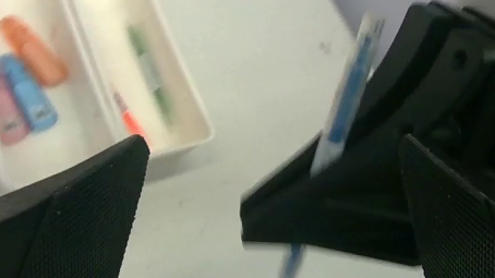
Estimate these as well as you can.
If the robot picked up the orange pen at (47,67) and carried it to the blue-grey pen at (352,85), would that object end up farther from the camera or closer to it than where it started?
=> closer
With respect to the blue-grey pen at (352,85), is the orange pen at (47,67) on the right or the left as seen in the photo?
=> left
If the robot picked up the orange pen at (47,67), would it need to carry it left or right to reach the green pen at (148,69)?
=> right
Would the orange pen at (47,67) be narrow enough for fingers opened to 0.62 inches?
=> no
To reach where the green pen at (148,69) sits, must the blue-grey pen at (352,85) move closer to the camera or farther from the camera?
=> farther
